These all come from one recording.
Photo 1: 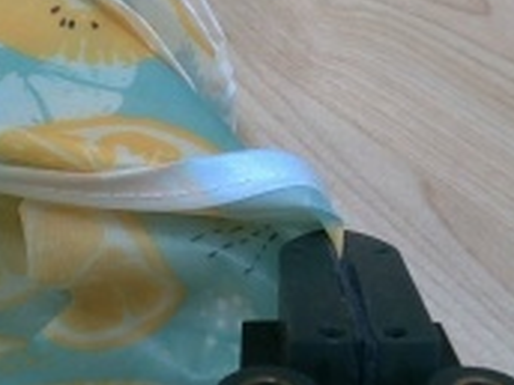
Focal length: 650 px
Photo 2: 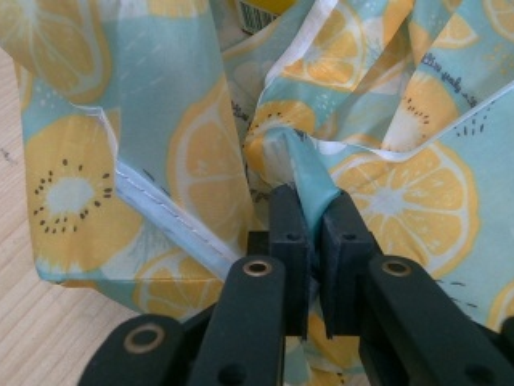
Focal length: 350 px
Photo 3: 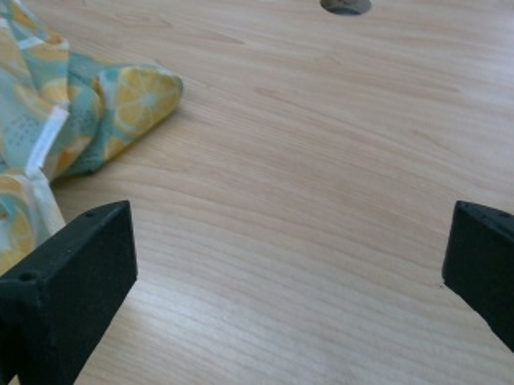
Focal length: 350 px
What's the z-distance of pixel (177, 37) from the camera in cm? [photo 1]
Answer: 16.5 cm
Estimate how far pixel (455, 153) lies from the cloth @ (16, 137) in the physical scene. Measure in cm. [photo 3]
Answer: 25.7 cm
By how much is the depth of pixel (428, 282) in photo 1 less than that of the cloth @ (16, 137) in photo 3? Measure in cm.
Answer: 3.9 cm
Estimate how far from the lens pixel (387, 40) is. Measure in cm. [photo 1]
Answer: 16.7 cm
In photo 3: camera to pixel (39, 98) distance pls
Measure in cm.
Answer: 19.3 cm
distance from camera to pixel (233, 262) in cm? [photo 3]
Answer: 18.0 cm
